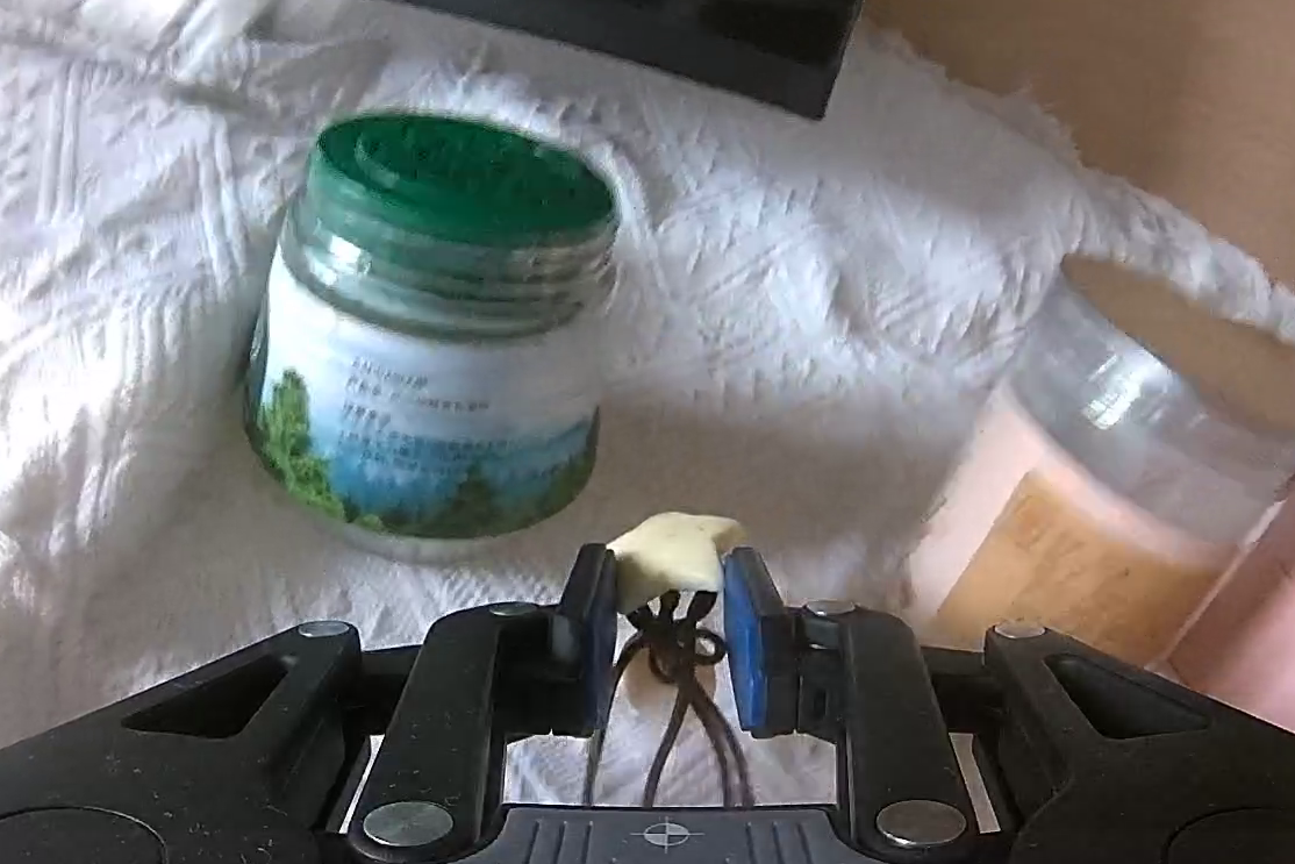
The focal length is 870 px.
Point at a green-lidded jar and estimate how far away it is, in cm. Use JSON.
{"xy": [424, 387], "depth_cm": 15.9}
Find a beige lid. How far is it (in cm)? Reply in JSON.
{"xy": [1238, 366], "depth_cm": 16.2}
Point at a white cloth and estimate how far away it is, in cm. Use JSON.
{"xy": [5, 508], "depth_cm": 13.0}
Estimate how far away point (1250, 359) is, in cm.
16.9
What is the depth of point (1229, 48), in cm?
39.5
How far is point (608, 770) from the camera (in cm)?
15.3
